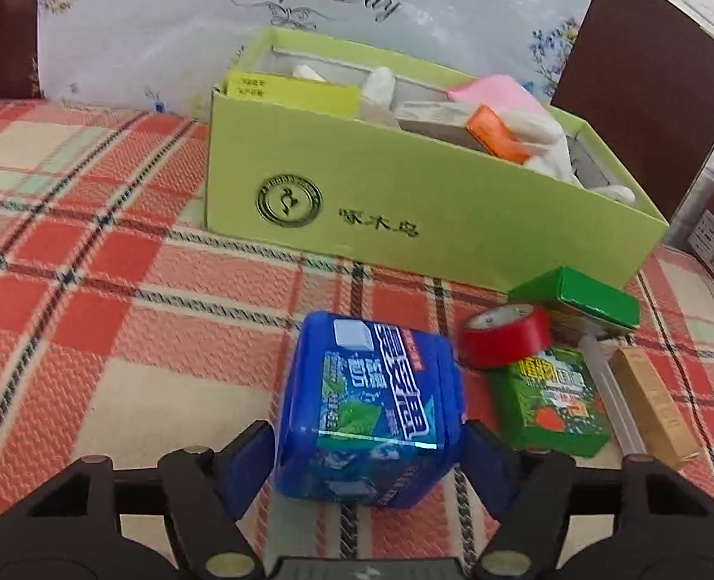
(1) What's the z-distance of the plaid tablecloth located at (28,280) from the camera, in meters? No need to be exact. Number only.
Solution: 0.20
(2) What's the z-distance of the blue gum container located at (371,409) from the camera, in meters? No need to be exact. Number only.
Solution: 0.14
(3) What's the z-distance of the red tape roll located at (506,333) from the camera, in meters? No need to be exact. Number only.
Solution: 0.22
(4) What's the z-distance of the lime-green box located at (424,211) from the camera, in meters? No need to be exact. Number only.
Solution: 0.25
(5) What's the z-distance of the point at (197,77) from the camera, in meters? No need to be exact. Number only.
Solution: 0.37
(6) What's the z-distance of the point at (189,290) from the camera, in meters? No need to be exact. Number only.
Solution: 0.23
